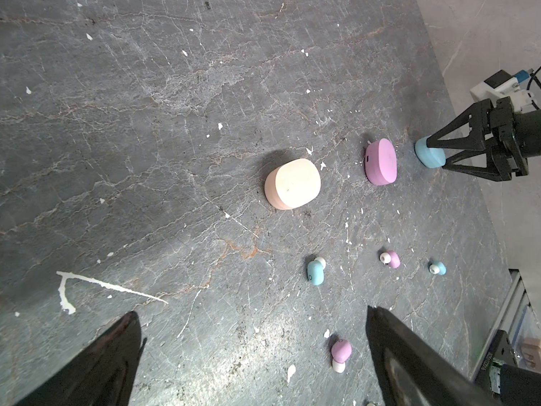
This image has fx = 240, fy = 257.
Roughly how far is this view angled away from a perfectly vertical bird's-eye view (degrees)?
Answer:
36
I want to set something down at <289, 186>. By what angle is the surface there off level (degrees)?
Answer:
4
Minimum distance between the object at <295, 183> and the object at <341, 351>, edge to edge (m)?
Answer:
0.134
